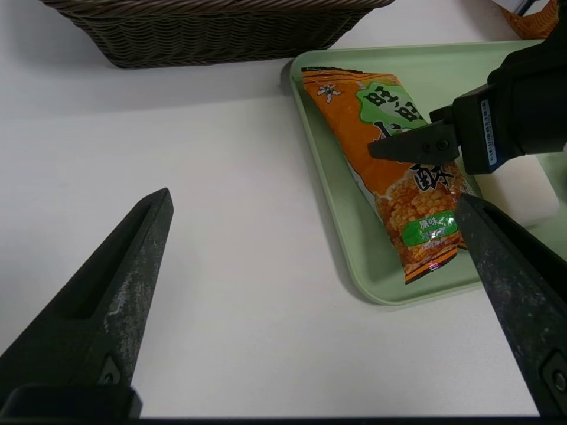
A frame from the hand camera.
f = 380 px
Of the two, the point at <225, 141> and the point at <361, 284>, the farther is the point at <225, 141>.
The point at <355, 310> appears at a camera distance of 30.4 centimetres.
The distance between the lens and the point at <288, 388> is 27.2 centimetres.
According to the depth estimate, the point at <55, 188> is 30.4 centimetres from the camera.
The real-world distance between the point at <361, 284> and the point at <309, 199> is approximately 8.7 centimetres.
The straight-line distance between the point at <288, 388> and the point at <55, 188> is 23.9 centimetres.
